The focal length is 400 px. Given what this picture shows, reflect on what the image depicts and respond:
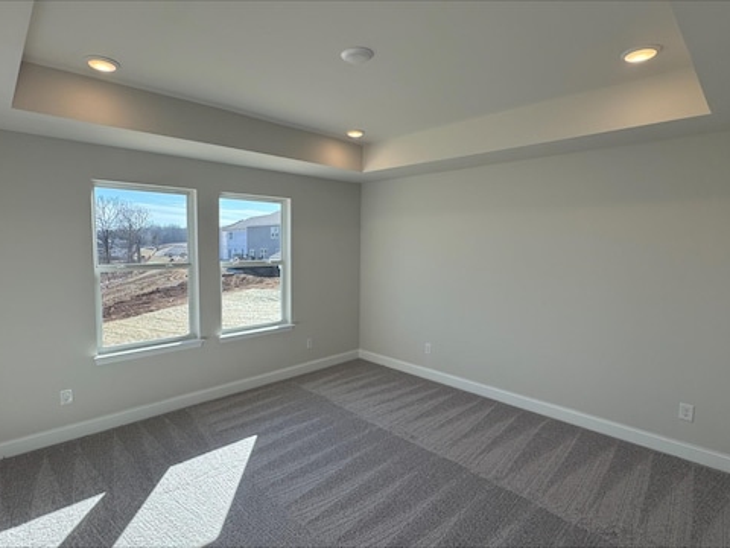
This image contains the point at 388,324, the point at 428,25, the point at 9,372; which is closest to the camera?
the point at 428,25

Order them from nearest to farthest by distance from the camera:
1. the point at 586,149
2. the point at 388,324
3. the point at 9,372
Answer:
the point at 9,372 < the point at 586,149 < the point at 388,324

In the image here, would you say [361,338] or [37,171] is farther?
[361,338]

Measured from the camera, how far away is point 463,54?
2.22 metres

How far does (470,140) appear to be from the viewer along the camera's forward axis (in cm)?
343

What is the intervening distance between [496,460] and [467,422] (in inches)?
23.5

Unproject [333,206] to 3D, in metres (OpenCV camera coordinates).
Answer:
(-0.39, -0.82, 4.80)

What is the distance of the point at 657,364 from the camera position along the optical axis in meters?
3.12

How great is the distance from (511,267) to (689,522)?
7.09 ft

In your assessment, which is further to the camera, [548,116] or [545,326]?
[545,326]

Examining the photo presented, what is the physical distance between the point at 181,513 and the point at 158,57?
8.47ft

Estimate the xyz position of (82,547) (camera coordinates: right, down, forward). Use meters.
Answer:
(-1.42, 1.37, 1.93)

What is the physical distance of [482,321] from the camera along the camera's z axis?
410cm

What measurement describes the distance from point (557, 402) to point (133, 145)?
4.15 m

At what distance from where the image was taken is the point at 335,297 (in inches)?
194

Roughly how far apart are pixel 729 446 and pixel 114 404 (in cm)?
454

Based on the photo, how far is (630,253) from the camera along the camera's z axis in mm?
3213

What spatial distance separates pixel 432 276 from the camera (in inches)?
176

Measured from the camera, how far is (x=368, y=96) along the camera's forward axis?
2.85 meters

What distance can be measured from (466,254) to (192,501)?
3188 mm

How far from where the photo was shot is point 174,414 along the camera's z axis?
343 centimetres

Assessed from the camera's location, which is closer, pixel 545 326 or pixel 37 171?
pixel 37 171

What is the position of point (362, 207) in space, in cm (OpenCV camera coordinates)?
(-4, -84, 510)
